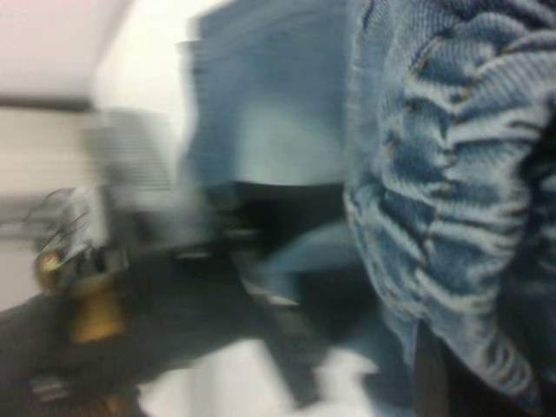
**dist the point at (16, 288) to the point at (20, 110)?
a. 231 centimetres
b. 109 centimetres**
a.

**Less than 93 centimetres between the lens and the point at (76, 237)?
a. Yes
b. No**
b.

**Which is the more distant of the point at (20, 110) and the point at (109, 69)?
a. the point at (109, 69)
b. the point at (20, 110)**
b.

